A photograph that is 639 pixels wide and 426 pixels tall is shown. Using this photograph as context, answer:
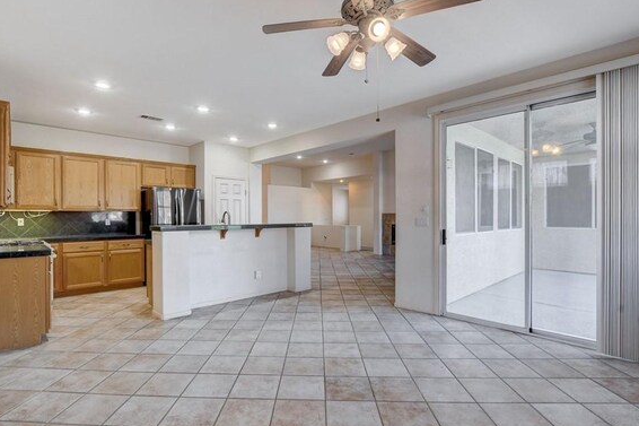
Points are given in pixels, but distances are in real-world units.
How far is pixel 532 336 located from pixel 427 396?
1908 mm

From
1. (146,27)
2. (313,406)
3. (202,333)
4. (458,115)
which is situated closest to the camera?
(313,406)

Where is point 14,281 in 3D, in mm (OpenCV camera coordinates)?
(-2869, 648, 2862)

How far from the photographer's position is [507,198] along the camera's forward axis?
435 centimetres

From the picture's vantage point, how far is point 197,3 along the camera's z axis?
2265 mm

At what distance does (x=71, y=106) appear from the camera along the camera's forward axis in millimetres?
4228

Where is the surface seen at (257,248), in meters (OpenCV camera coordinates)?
(-0.96, 0.54, 4.89)

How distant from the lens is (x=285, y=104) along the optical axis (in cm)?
439

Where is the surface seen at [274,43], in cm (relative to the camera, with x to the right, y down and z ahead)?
(-39, -147, 281)

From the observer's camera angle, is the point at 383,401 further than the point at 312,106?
No

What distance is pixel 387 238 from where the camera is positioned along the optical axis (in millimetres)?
9998

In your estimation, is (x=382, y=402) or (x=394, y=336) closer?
(x=382, y=402)

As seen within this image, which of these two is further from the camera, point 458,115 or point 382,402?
point 458,115

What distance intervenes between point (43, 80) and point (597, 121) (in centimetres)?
563

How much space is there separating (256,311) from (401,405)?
7.96 ft

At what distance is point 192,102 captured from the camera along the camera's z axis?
4206 mm

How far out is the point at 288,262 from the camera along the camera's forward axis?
5.28 m

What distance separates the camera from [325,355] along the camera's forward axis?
2849 mm

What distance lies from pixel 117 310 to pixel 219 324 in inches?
65.5

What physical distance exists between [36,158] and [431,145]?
5949 millimetres

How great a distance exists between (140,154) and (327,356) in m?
5.38

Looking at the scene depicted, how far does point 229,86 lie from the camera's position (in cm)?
373

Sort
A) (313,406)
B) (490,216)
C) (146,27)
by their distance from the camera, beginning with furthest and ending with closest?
(490,216)
(146,27)
(313,406)
